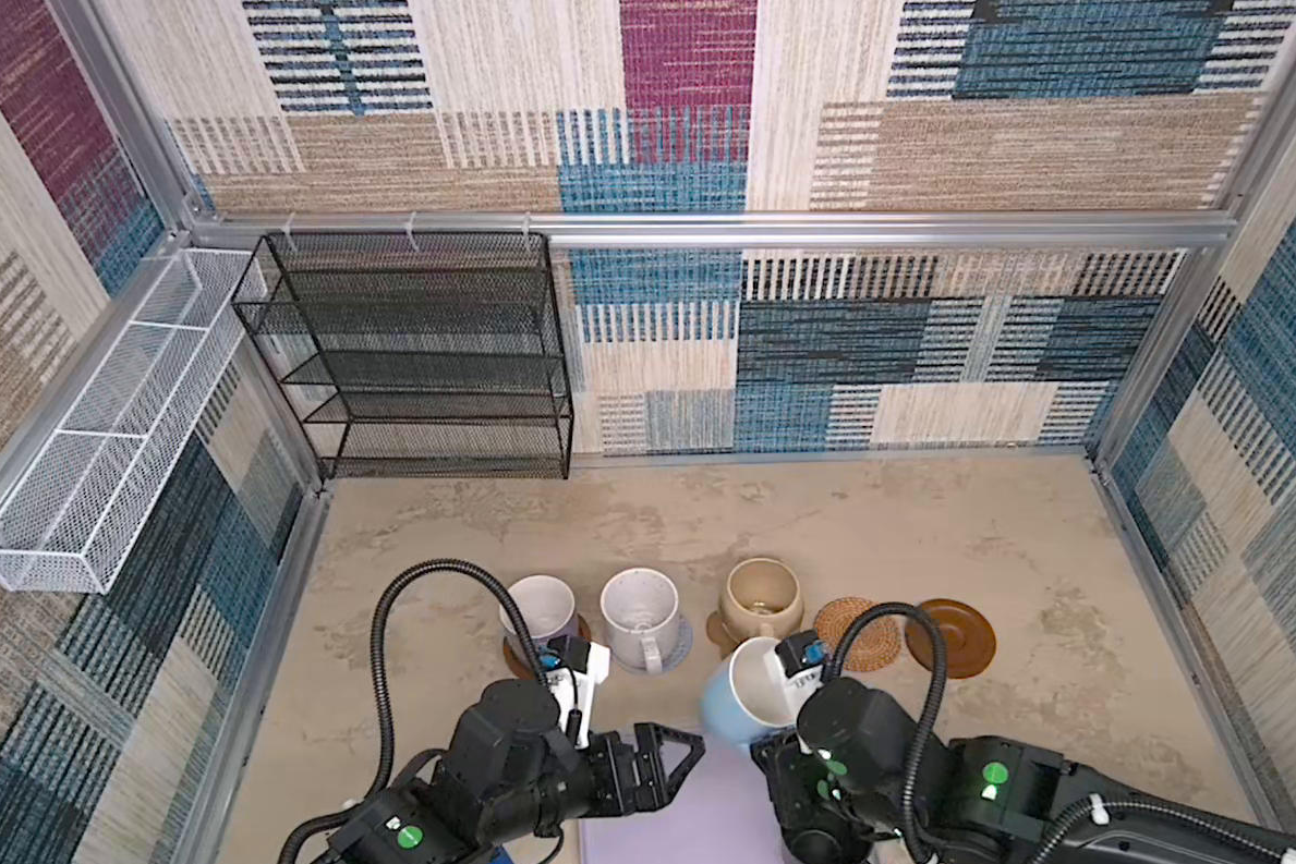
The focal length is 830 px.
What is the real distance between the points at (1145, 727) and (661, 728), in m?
0.622
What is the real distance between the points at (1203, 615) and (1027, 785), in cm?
69.1
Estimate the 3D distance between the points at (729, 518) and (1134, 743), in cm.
56.8
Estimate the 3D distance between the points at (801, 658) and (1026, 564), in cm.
57.5
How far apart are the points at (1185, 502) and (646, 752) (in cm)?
84.3
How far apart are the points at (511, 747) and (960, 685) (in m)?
0.630
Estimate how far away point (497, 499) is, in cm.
119.4
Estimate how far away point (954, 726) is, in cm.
96.4
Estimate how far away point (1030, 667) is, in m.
1.002
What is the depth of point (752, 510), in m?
1.181
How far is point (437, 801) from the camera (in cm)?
57.6
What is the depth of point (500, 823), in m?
0.587
